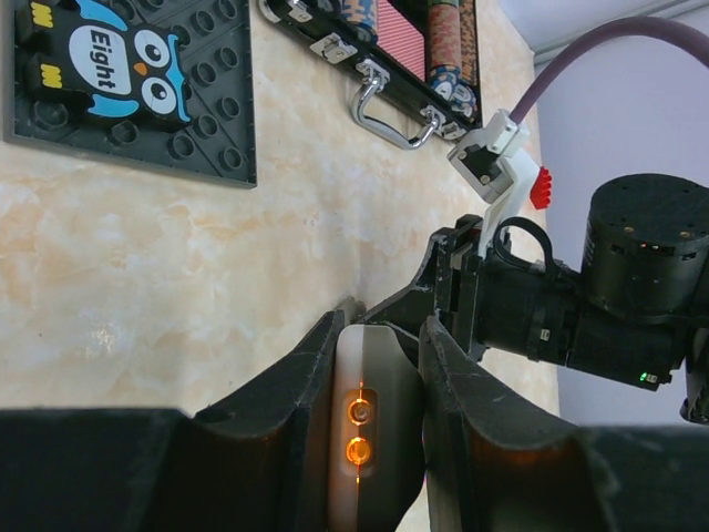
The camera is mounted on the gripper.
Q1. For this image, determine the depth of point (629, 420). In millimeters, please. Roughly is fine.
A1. ~746 millimetres.

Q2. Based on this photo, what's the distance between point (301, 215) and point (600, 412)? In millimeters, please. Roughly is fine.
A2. ~681 millimetres.

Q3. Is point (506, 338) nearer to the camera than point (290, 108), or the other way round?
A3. Point (506, 338).

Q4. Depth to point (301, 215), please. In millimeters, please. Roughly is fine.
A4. ~348 millimetres.

